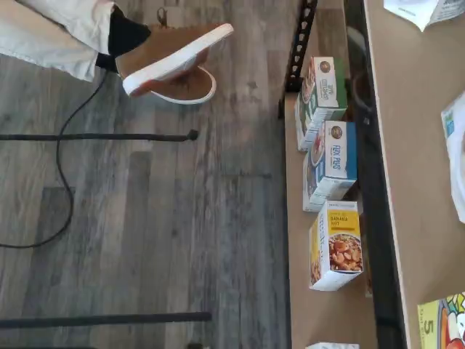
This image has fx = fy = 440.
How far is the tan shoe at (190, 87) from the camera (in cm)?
120.8
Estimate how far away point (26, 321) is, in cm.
100.6
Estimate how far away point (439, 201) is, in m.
0.529
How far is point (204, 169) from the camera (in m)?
1.118
